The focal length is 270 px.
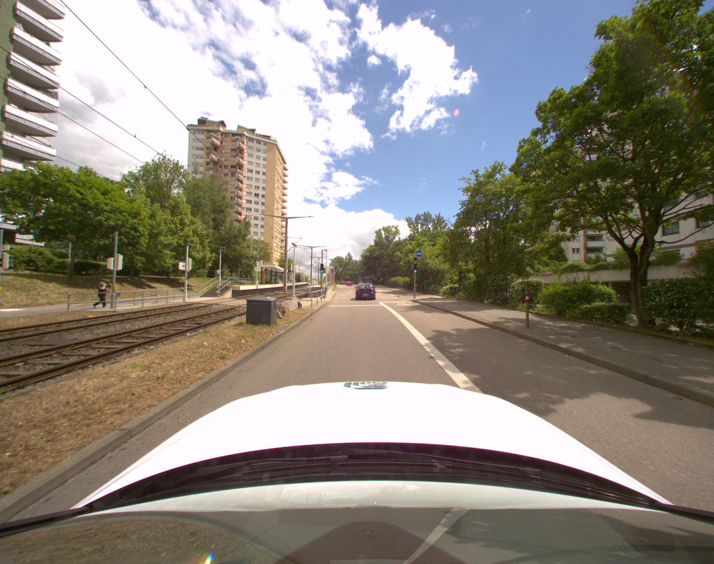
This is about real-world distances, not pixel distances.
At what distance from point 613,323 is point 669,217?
3.13 metres

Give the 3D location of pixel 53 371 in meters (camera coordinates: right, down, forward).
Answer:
(-5.19, 1.51, 4.49)

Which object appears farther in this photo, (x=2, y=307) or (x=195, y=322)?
(x=2, y=307)

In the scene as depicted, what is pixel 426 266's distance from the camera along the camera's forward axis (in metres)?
29.7

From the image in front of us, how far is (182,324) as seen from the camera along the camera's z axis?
404 inches

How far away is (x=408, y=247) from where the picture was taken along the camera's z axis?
36056mm

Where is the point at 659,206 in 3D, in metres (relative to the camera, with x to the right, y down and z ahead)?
(8.20, -2.02, 7.36)

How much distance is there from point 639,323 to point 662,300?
1415 millimetres

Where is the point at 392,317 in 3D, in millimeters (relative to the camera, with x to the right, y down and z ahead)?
(1267, 1551, 11245)

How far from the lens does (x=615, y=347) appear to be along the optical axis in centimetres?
543

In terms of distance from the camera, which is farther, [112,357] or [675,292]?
[675,292]

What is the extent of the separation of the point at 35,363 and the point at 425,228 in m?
74.4

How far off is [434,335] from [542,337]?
2540 mm

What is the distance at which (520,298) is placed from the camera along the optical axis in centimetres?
1290

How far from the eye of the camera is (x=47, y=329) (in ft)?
28.8

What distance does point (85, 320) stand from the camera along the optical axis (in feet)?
33.8

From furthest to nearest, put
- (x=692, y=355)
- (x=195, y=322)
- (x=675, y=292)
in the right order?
(x=195, y=322)
(x=675, y=292)
(x=692, y=355)

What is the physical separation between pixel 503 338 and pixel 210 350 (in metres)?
6.87

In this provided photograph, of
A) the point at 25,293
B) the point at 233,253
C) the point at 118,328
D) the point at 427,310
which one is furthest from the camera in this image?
the point at 233,253

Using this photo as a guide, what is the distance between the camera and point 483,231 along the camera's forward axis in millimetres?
14757

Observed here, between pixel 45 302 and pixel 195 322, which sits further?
pixel 45 302

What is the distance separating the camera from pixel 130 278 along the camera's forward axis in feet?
89.5

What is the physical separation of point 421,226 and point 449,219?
54.1 m
